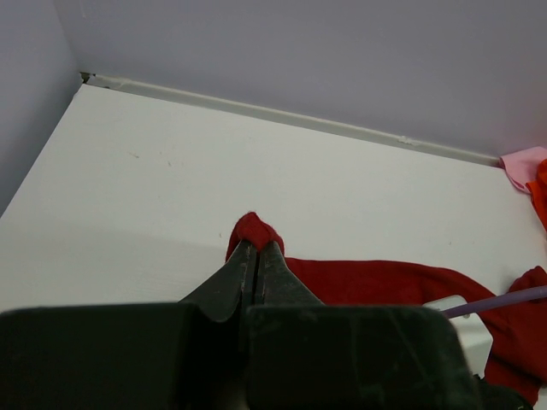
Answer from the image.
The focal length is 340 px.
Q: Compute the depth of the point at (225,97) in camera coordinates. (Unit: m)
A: 0.621 meters
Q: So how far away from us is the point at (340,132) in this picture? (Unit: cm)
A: 63.3 centimeters
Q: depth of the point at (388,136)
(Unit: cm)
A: 65.1 centimeters
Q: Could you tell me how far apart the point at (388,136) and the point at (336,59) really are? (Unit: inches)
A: 7.7 inches
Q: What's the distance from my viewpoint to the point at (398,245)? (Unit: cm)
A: 51.3 centimeters
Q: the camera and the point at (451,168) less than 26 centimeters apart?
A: no
